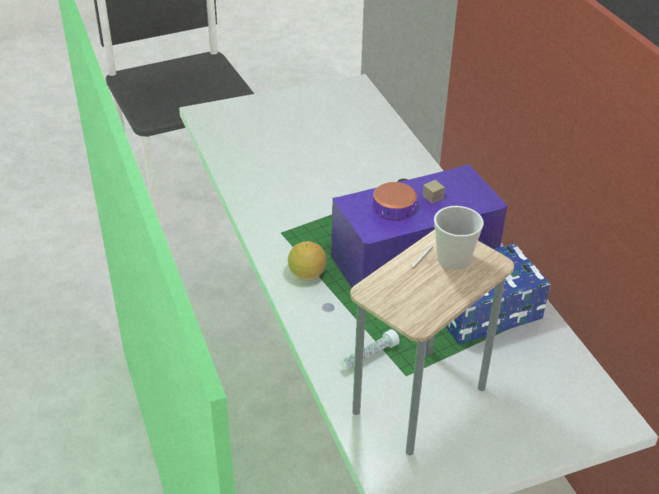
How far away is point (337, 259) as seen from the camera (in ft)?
6.313

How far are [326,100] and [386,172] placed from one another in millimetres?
355

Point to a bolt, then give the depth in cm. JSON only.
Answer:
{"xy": [373, 347], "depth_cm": 172.7}

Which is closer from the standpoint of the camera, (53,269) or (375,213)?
(375,213)

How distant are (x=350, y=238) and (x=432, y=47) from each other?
166.0cm

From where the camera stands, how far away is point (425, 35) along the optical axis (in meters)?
3.321

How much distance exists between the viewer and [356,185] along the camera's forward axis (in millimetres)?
2157

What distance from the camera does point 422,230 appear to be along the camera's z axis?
5.858 feet

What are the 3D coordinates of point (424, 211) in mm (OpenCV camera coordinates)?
(187, -70, 1829)

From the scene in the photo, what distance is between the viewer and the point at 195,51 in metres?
4.367

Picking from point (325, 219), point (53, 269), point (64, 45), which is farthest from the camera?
point (64, 45)

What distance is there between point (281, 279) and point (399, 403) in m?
0.396

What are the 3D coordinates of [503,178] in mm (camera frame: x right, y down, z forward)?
(469, -185, 2504)

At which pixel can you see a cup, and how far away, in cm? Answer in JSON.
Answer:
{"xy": [456, 245], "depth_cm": 144.6}

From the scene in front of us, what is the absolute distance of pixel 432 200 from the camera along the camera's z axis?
1.842 meters

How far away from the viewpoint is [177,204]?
3.464 meters

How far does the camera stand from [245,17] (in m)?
4.639

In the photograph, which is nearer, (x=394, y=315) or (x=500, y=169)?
(x=394, y=315)

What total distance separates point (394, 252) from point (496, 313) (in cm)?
30.2
